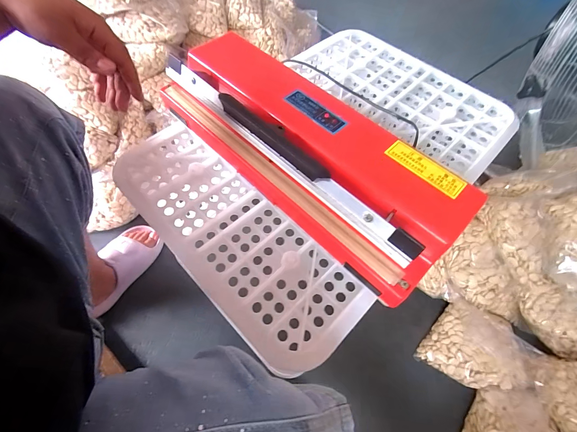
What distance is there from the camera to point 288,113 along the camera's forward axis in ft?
1.18

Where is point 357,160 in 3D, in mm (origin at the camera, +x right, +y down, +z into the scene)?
(77, -62, 318)

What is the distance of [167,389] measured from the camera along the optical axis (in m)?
0.23

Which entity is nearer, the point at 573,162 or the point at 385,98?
the point at 385,98

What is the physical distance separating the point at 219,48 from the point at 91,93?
1.485 feet

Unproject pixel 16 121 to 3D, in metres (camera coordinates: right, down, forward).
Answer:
(-0.333, -0.116, 0.347)

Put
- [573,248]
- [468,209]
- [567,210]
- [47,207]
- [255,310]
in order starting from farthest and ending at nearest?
[567,210], [573,248], [47,207], [255,310], [468,209]

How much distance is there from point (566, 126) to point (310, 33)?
0.83 metres

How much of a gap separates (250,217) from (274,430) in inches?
10.26

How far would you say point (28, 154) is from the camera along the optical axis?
0.35m

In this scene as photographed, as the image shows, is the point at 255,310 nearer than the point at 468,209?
No

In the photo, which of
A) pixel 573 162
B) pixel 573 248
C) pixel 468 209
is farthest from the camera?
pixel 573 162

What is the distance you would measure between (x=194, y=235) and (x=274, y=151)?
0.523 feet

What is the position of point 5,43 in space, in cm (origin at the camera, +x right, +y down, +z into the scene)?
(-58.9, -35.9, 59.0)

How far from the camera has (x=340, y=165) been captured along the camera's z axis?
317mm

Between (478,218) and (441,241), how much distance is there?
1.385 feet

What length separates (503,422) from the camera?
499mm

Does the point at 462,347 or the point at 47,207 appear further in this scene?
the point at 462,347

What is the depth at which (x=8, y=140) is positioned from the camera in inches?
13.24

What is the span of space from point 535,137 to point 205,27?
94.1 cm

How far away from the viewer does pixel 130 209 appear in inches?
27.41

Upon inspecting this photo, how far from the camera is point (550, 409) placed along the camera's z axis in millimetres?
500

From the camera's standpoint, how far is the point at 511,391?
530mm
